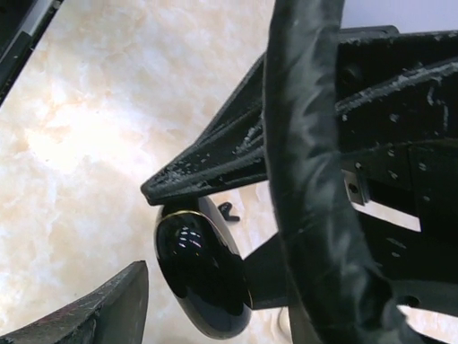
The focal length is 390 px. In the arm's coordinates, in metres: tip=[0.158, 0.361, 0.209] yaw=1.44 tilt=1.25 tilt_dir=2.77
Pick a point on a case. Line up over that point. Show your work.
Case: at (202, 278)
Spot straight below the gripper: (72, 304)
Gap right in the image ≈ -0.011 m (measured in the arm's xy plane; from this camera angle, the point appears right of the landing spot)
Gap up in the image ≈ -0.004 m
Image right, in the arm's axes = (cos(yaw), sin(yaw)) = (cos(1.44), sin(1.44)) = (0.130, 0.991)
Image up, in the arm's axes = (-sin(yaw), cos(yaw)) = (-0.991, 0.130)
Move = gap right × image right + gap up × image up = -0.011 × (0.130, 0.991) + (-0.004) × (-0.991, 0.130) = (0.003, -0.011) m
New position = tip + move = (0.158, 0.361) + (0.003, -0.011) = (0.161, 0.350) m
Length of the move = √(0.003² + (-0.011)²) = 0.011 m
Lined up already (within 0.02 m)? 0.011 < 0.02, so yes
